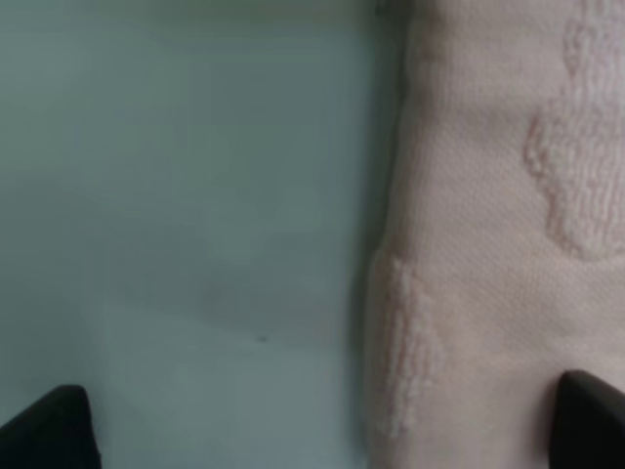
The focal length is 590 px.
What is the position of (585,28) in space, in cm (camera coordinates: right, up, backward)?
(4.8, 3.7, -10.6)

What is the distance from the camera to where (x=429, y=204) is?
0.112 meters

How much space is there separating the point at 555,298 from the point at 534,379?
0.058 ft

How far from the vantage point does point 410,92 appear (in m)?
0.109

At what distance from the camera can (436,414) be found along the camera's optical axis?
121mm

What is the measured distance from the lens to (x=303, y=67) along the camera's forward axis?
0.365 ft

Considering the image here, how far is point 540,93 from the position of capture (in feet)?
0.355

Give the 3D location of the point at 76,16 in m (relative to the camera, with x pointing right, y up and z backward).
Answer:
(-0.043, 0.040, -0.108)

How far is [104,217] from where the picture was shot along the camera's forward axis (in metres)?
0.119

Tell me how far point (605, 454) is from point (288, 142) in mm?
78

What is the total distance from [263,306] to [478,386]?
0.047m

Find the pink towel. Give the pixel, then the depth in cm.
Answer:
(498,245), 11.5 cm

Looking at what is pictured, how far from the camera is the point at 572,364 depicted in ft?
0.409

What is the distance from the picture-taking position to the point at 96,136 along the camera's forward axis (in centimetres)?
11.4
